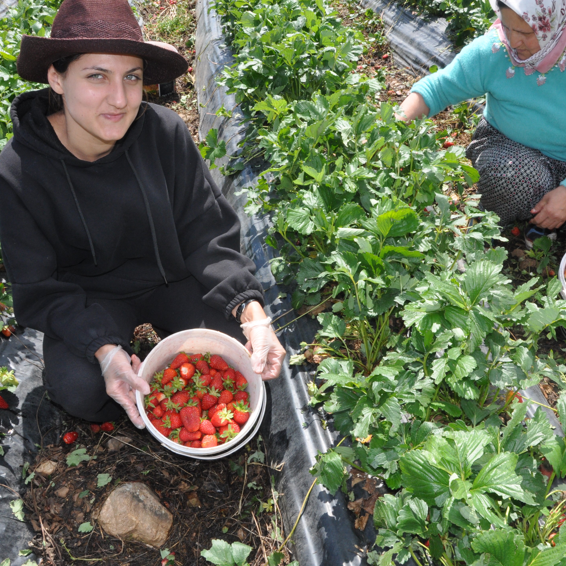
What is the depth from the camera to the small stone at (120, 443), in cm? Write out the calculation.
Opposite edges: (109, 450), (128, 437)
True span across the line of sight ≈ 10.1 cm
Span in pixels = √((128 − 109)² + (450 − 437)²) = 23 px
Focal length ≈ 530 px
Distance = focal length × true span / span in pixels = 530 × 10.1 / 23 = 232.7 cm
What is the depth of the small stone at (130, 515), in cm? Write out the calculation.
Opposite edges: (105, 500), (172, 525)
True span across the line of sight ≈ 26.7 cm
Span in pixels = √((172 − 105)² + (525 − 500)²) = 72 px
Distance = focal length × true span / span in pixels = 530 × 26.7 / 72 = 196.5 cm
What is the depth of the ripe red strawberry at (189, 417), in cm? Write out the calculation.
Opposite edges: (190, 405), (190, 432)
True span across the line of sight ≈ 10.1 cm
Span in pixels = 432 − 405 = 27 px
Distance = focal length × true span / span in pixels = 530 × 10.1 / 27 = 198.3 cm
